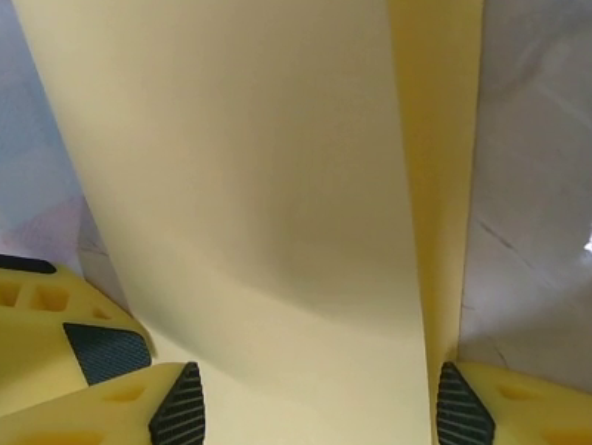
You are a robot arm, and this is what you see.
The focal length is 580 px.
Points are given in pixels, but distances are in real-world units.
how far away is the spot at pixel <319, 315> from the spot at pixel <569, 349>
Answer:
Best guess: 1.7 in.
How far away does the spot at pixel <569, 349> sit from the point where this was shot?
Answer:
3.0 in from the camera.
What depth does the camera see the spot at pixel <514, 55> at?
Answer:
Depth: 2.4 in.
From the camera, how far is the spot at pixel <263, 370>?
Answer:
Maybe 5.2 in.
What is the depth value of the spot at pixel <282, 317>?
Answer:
The depth is 4.5 in.
